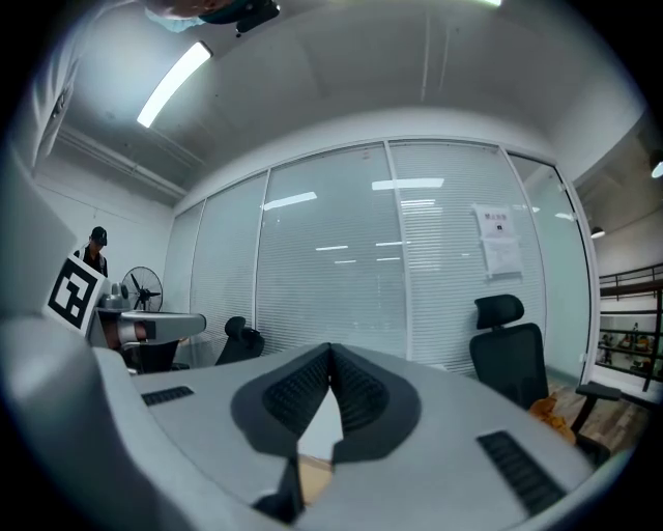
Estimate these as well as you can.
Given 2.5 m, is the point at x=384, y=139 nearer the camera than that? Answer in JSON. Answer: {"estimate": true}
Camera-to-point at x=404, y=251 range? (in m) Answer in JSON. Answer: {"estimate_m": 0.890}
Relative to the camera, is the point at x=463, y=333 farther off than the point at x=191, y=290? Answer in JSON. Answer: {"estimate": false}
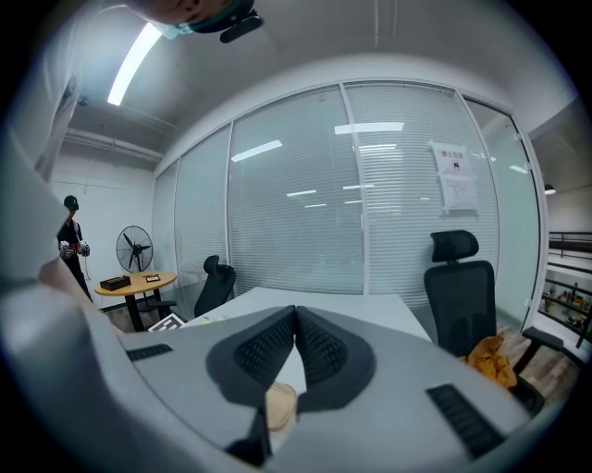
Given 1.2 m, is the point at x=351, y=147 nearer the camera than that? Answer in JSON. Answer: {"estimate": true}
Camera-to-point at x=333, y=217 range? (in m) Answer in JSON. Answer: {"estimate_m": 0.850}
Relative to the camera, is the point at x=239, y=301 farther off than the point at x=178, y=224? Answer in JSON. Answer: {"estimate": false}
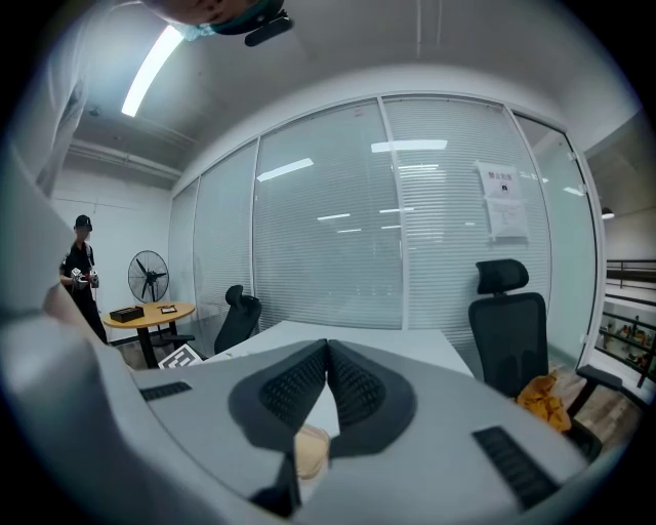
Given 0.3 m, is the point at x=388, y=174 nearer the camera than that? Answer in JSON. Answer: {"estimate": false}
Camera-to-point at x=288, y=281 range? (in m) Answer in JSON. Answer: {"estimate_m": 1.033}
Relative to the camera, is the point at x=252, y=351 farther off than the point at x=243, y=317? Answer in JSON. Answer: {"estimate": false}
